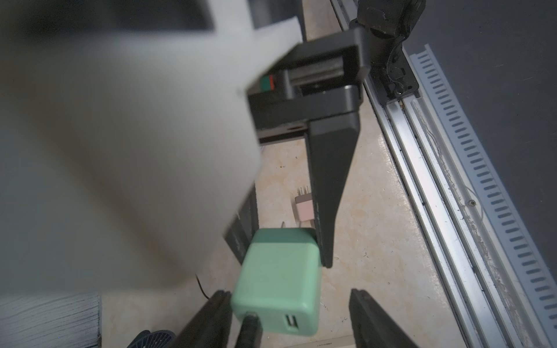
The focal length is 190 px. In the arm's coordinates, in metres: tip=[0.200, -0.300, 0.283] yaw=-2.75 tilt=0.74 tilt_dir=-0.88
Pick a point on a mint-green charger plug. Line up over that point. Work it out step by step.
Mint-green charger plug: at (277, 291)
Where the gripper would land: (284, 293)
Offset right in the picture: about -0.001 m
Offset up in the picture: about 0.003 m
Picture right, in the arm's axes = (cos(yaw), sin(yaw)) = (cos(-2.75), sin(-2.75)) = (-0.924, -0.382)
Picture up, in the arm's axes = (-sin(yaw), cos(yaw)) = (0.382, -0.924)
Move = offset right * picture right + offset up * picture up = -0.001 * (-0.924, -0.382) + 0.003 * (0.382, -0.924) = (0.002, -0.002) m
Target = tip + move = (0.200, -0.300) + (0.002, -0.002) = (0.202, -0.302) m
Length of the move = sqrt(0.002^2 + (-0.002)^2) = 0.003 m
Already lined up (within 0.02 m)? 0.003 < 0.02, so yes
